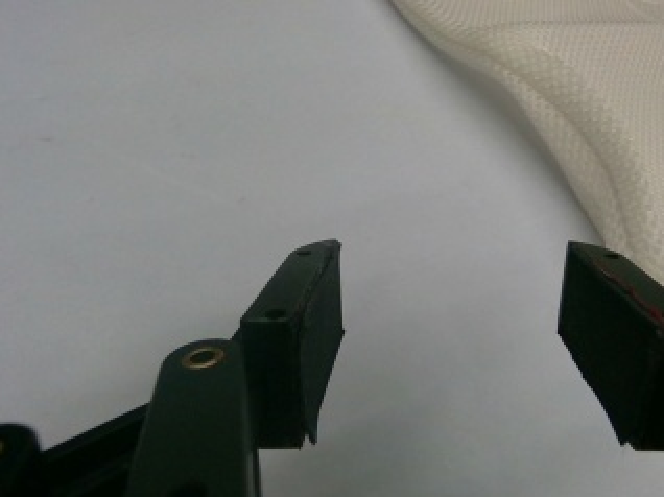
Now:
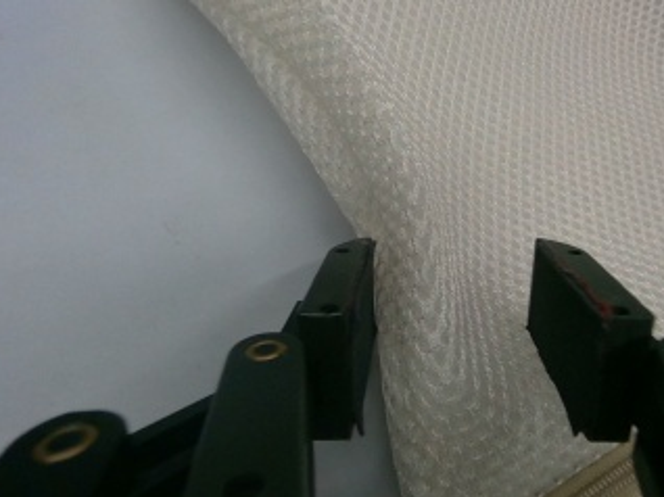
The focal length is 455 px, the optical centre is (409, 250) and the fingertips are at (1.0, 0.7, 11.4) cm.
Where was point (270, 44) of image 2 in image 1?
[524, 78]
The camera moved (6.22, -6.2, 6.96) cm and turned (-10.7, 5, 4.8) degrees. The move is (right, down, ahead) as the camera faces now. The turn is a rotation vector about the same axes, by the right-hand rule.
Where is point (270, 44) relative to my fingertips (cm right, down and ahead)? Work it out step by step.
Match in image 1: (524, 78)
Lens distortion: small
Corrected for the turn = (524, 78) rotated by (10.7, -5, -4.8) degrees = (472, -32)
Disparity in x = 472 - 270 = 202 px
Pixels from centre = 472 - 409 = 63 px
Depth = (focal length · move right - pixels from centre · move ahead) / disparity = (455 · 6.22 - 63 · 6.96) / 202 = (2830.1 - 438.48) / 202 = 2391.62 / 202 = 11.8 cm
Right of the camera = (x - centre x) · depth / focal length = (270 - 409) · 11.8 / 455 = -3.6 cm
Down from the camera = (y - centre y) · depth / focal length = (44 - 250) · 11.8 / 455 = -5.3 cm
Offset = (right, down, depth) - fingertips = (-3.6, -5.3, 11.8) - (1.0, 0.7, 11.4) = (-4.6, -6.0, 0.4) cm
Is that point where the fingertips would close? no
